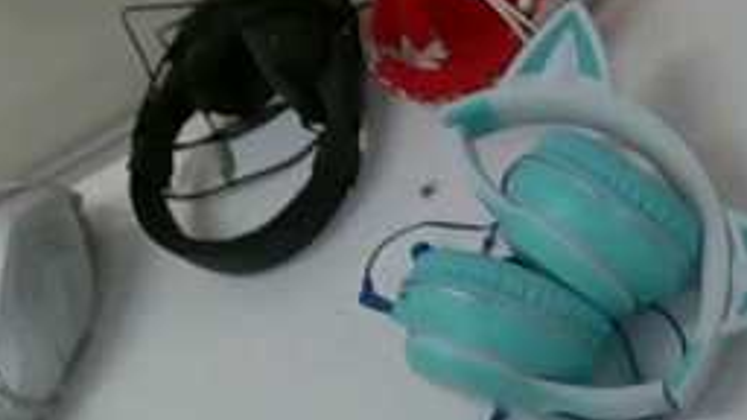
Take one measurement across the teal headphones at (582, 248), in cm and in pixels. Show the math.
True span: about 13.8 cm
Edge pixels: (444, 384), (688, 145)
Span in the image = sqrt((688 - 444)^2 + (384 - 145)^2) = 342 px
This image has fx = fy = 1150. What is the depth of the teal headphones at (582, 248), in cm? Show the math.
Depth = focal length * true span / span in the image = 1150 * 13.8 / 342 = 46.4 cm
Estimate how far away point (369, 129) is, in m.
0.654
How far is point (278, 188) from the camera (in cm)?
67.9
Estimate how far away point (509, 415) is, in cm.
51.9
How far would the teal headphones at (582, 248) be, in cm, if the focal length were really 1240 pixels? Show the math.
Depth = focal length * true span / span in the image = 1240 * 13.8 / 342 = 50.0 cm
